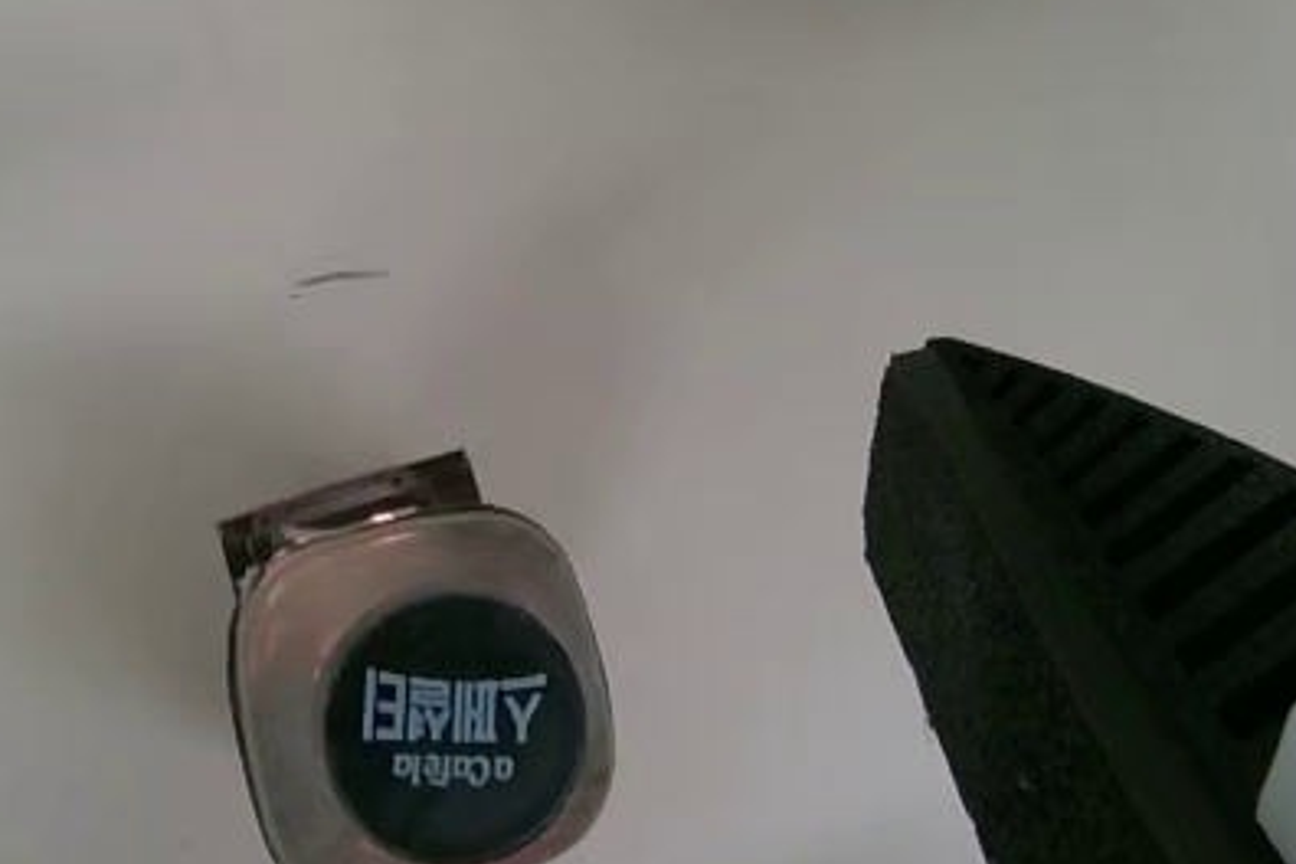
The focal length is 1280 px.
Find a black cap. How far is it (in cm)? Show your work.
Location: (453, 711)
Endpoints: (325, 731), (584, 731)
Size in the image = 584 − 325 = 259 px
Physical size ≈ 3.6 cm
Distance = focal length × physical size ÷ size in the image = 1280 × 3.6 ÷ 259 = 17.8 cm
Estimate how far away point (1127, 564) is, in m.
0.087
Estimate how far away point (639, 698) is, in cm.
34.7
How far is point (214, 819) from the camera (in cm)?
32.4
